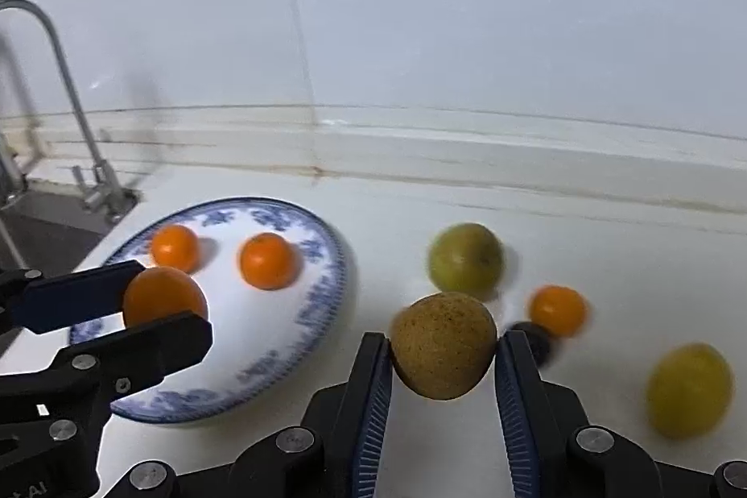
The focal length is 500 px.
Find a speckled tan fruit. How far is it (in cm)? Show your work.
Location: (442, 340)
Edge pixels: (437, 294), (453, 398)
Size in pixels = sqrt((453 - 437)**2 + (398 - 294)**2) = 105 px
Real size ~ 2.6 cm
Distance from the camera = focal length * real size / size in pixels = 500 * 2.6 / 105 = 12.4 cm
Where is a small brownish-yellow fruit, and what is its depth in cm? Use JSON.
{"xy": [692, 388], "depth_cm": 20.9}
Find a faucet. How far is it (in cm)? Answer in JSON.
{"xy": [106, 191], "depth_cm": 42.7}
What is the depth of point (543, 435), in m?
0.08
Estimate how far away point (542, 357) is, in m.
0.27
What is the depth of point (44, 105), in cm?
52.8
